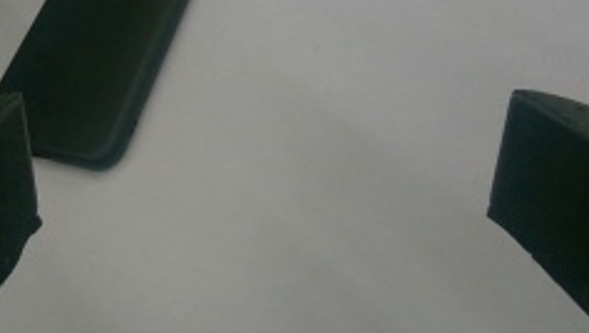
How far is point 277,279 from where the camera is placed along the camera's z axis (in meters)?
0.197

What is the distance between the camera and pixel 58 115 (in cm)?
22.8

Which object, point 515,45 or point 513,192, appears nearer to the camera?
point 513,192

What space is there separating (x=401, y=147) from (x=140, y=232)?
106 mm

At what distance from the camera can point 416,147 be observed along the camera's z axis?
211 mm

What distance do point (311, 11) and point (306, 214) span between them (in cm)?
9.9

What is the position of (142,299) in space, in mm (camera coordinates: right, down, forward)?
(-57, 49, 199)

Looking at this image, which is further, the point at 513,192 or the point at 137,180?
the point at 137,180

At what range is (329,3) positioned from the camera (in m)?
0.248

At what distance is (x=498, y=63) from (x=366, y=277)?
101 mm

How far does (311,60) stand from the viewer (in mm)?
235

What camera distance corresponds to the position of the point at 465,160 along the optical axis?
20.7 centimetres

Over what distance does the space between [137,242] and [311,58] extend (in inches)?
4.20

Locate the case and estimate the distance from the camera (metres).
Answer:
(113, 28), 0.245 metres

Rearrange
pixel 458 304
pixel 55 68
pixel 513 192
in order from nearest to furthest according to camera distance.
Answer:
1. pixel 513 192
2. pixel 458 304
3. pixel 55 68

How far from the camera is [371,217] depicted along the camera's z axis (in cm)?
20.2

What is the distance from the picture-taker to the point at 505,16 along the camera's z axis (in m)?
0.232

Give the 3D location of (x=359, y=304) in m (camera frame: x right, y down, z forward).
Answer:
(0.021, 0.046, 0.190)
